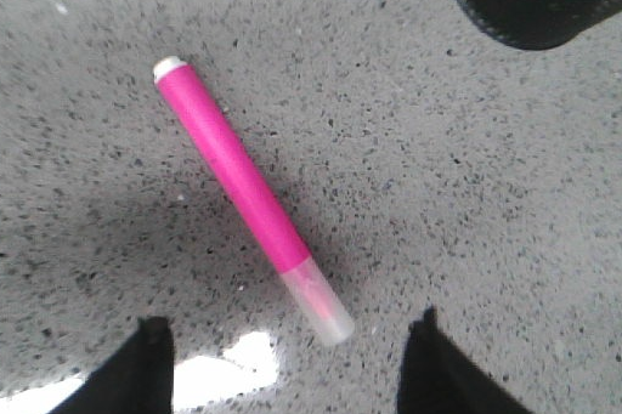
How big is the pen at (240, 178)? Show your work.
Physical span ≈ 13.3 cm
Edges: (163, 59), (345, 339)
Span in pixels = √((345 − 163)² + (339 − 59)²) = 334 px
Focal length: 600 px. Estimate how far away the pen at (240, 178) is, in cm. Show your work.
Distance from the camera = focal length × physical span / span in pixels = 600 × 13.3 / 334 = 23.9 cm
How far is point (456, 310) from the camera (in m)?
0.265
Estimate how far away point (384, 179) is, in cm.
26.2
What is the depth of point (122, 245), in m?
0.235
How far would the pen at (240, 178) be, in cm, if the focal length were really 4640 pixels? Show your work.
Distance from the camera = focal length × physical span / span in pixels = 4640 × 13.3 / 334 = 184.8 cm
